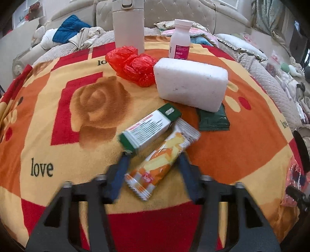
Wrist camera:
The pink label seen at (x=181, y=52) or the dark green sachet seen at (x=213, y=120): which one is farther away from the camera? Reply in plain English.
In terms of distance to the camera, between the pink label seen at (x=181, y=52) and the dark green sachet seen at (x=213, y=120) the larger belongs to the pink label.

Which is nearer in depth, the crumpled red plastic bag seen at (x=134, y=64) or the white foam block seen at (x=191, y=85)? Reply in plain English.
Of the two, the crumpled red plastic bag seen at (x=134, y=64) and the white foam block seen at (x=191, y=85), the one nearest the camera is the white foam block.

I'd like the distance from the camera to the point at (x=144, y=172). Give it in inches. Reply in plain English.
Seen from the camera, the point at (x=144, y=172) lies at a depth of 4.0 inches.

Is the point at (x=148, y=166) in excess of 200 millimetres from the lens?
no

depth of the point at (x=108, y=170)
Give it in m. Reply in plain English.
The distance from the camera to the point at (x=108, y=170) is 0.086 metres.

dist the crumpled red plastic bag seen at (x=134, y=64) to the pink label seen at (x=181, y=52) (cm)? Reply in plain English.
Going straight from the crumpled red plastic bag seen at (x=134, y=64) to the pink label seen at (x=181, y=52) covers 14.7 centimetres.

